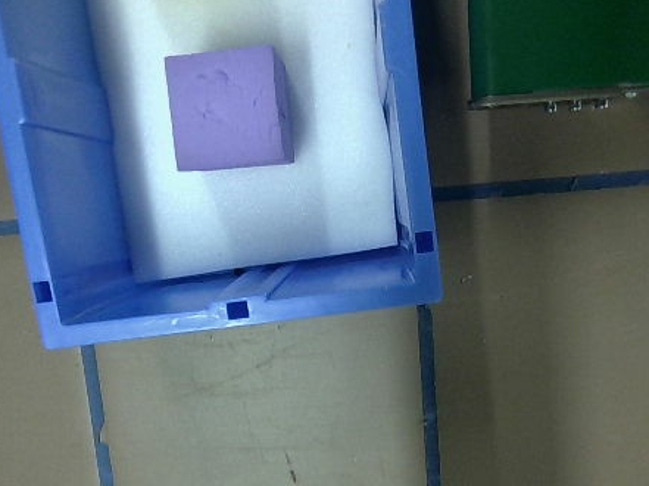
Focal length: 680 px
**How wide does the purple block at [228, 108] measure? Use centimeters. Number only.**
6.2

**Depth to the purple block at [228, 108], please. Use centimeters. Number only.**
37.5

